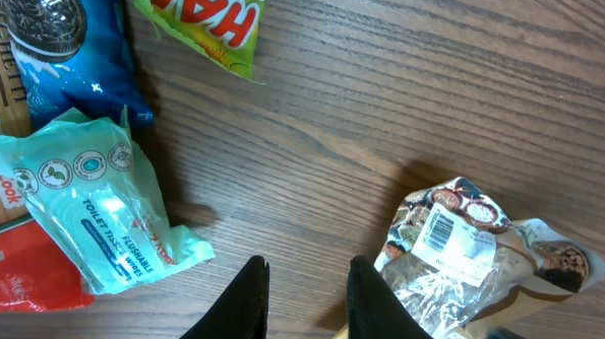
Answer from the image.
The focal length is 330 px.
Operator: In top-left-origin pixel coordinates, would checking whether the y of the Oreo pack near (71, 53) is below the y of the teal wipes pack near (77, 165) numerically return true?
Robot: Yes.
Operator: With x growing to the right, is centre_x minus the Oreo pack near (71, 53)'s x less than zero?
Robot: No.
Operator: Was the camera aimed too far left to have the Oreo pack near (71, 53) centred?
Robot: No.
